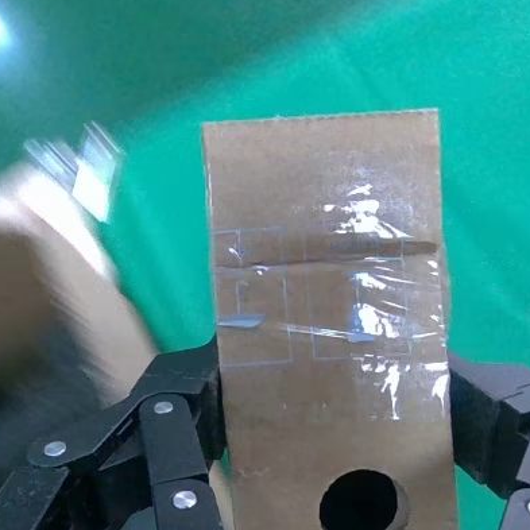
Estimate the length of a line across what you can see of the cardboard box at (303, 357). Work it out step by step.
Real span ≈ 5.0 cm
Edge pixels: (221, 362), (445, 351)
Span in pixels = sqrt((445 - 221)^2 + (362 - 351)^2) = 224 px
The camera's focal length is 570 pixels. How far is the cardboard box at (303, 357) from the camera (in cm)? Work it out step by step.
Distance from the camera = focal length * real span / span in pixels = 570 * 5.0 / 224 = 12.7 cm
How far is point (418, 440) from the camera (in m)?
0.13
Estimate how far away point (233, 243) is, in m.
0.13
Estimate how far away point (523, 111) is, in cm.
28.1
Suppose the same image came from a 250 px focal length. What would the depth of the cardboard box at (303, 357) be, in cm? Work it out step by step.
Distance from the camera = focal length * real span / span in pixels = 250 * 5.0 / 224 = 5.6 cm
